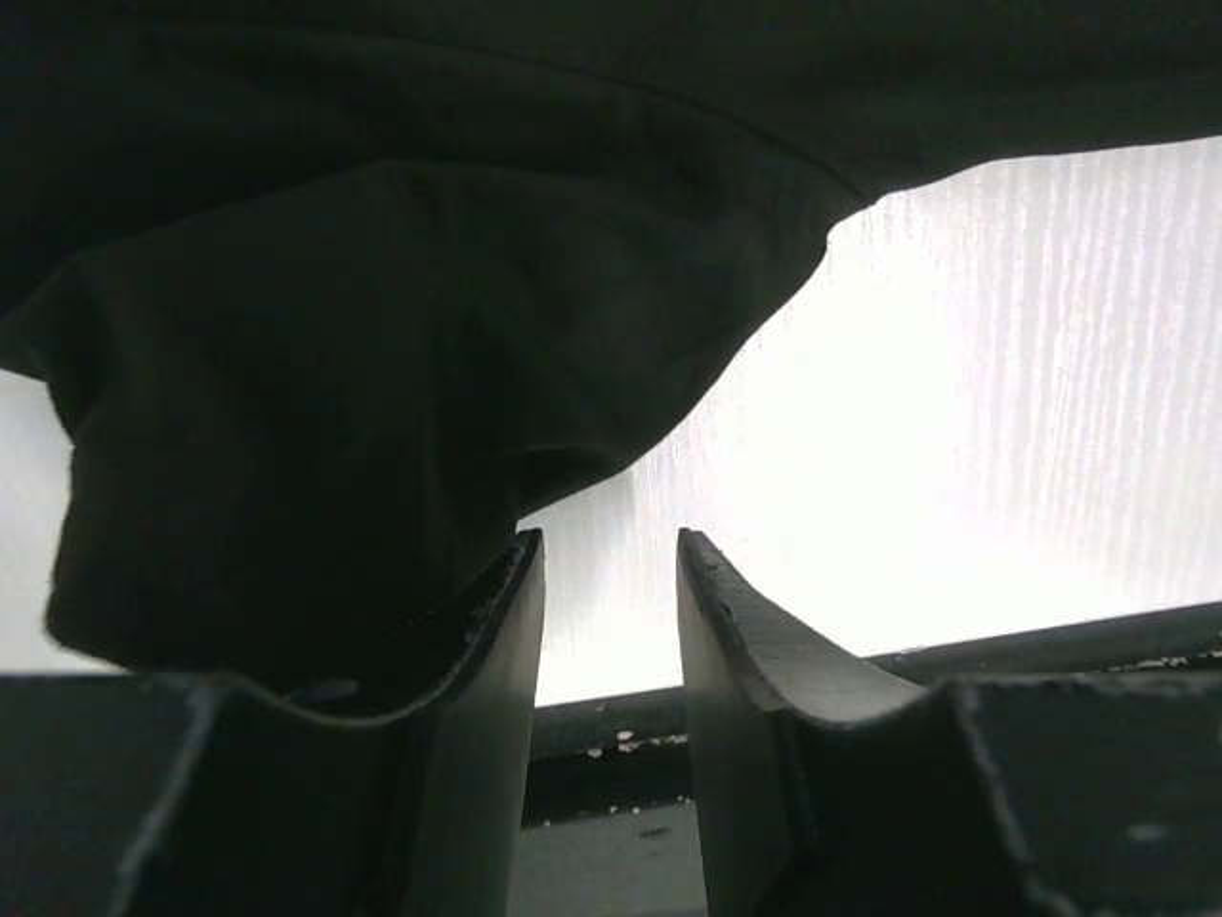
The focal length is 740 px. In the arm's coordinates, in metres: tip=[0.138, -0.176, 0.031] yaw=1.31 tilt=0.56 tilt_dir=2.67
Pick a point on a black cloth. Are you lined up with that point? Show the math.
Black cloth: pixel (371, 276)
Going straight down, the gripper lands at: (593, 499)
Gap right in the image ≈ -0.040 m
Gap up in the image ≈ 0.052 m
Image right, in the arm's axes = (cos(yaw), sin(yaw)) = (cos(1.31), sin(1.31)) = (0.258, 0.966)
Image up, in the arm's axes = (-sin(yaw), cos(yaw)) = (-0.966, 0.258)
Move = gap right · image right + gap up · image up = -0.040 · (0.258, 0.966) + 0.052 · (-0.966, 0.258) = (-0.061, -0.025) m
New position = tip + move = (0.138, -0.176) + (-0.061, -0.025) = (0.077, -0.201) m
Distance to move = √((-0.061)² + (-0.025)²) = 0.066 m
Lined up (within 0.02 m)? 0.066 ≥ 0.02, so no
